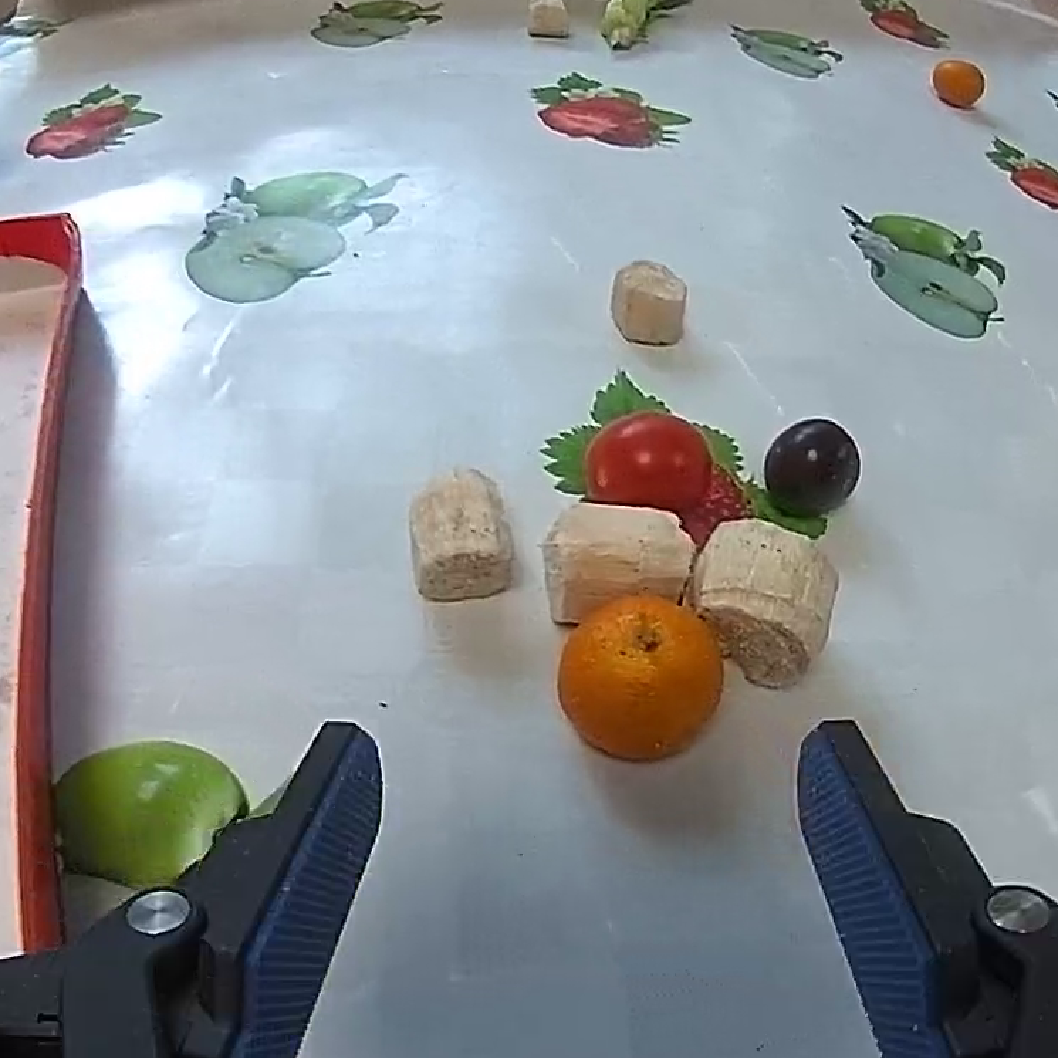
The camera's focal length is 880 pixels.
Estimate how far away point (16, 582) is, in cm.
19.8
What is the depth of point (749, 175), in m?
0.38
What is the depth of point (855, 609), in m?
0.23
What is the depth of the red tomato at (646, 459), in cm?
22.7
